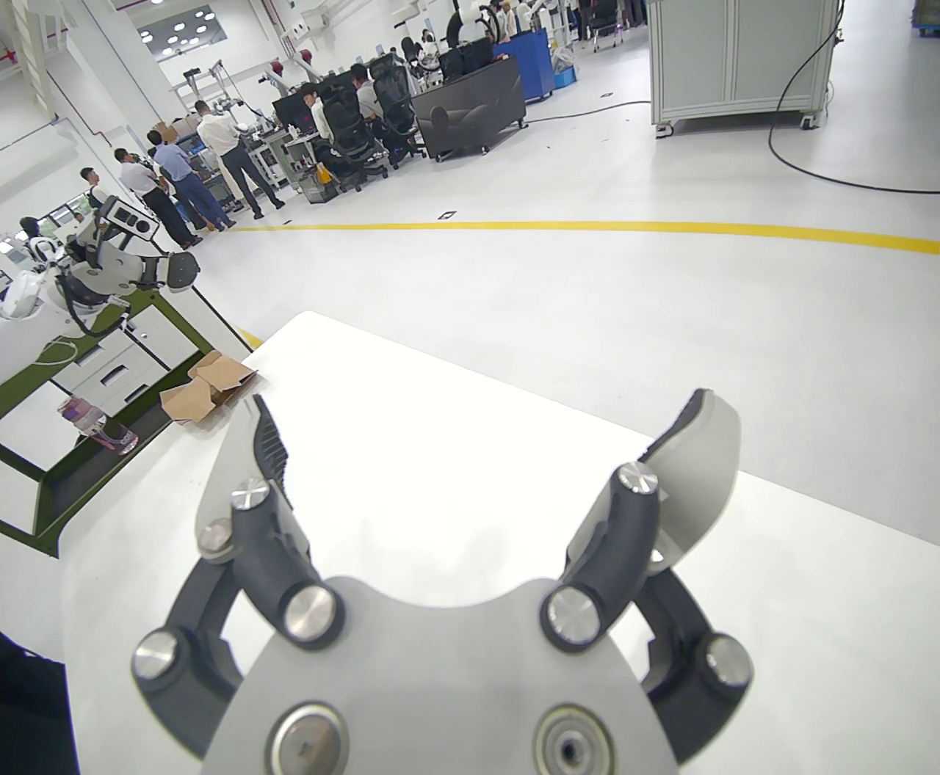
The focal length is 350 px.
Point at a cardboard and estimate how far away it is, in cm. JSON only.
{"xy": [220, 378], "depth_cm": 59.1}
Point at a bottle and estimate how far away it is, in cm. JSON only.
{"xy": [92, 423], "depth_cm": 82.2}
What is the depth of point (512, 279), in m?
1.737
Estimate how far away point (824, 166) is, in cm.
157.6
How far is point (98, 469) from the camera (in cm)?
90.5
